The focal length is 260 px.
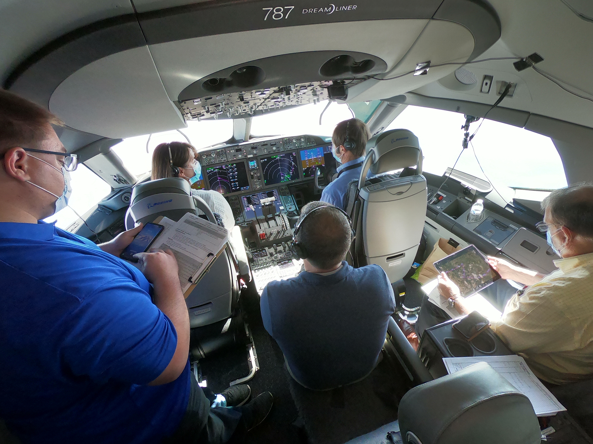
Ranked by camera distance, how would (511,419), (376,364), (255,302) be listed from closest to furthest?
(511,419)
(376,364)
(255,302)

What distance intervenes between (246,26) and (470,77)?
196cm

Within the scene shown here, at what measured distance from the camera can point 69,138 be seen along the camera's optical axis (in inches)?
77.4

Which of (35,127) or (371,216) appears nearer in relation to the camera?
(35,127)

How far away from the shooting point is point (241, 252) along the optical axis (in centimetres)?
246

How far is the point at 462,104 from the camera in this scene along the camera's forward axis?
2.30 metres

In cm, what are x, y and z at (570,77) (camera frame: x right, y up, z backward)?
(148, 78, -142)

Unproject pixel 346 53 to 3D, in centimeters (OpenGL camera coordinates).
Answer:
(23, 77, -119)

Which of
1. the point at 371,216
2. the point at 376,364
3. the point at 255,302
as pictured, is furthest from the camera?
the point at 255,302

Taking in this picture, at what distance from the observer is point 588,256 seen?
115 cm

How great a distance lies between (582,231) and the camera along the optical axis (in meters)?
1.18

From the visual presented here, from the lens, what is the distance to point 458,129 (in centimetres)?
255

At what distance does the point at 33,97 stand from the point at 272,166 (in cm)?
248

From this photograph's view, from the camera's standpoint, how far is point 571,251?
4.04 ft

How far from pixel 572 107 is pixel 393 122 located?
6.47 feet

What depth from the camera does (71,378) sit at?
67cm

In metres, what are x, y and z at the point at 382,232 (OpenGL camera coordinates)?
(0.69, -0.08, -2.10)

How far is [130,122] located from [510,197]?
10.6 ft

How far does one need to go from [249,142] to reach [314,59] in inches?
82.4

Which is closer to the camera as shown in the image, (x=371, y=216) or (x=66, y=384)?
(x=66, y=384)

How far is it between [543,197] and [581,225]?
157cm

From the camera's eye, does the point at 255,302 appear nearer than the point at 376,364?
No

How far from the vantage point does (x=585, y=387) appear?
3.31 ft
